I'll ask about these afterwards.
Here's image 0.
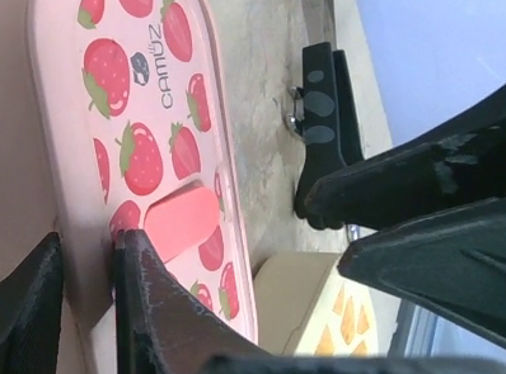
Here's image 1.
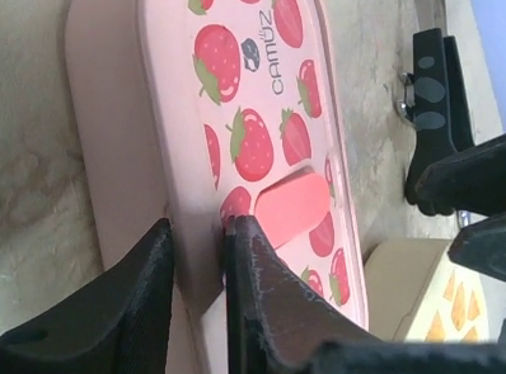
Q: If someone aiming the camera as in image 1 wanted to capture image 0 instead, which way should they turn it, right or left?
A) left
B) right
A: B
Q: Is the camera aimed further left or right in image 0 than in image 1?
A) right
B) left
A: A
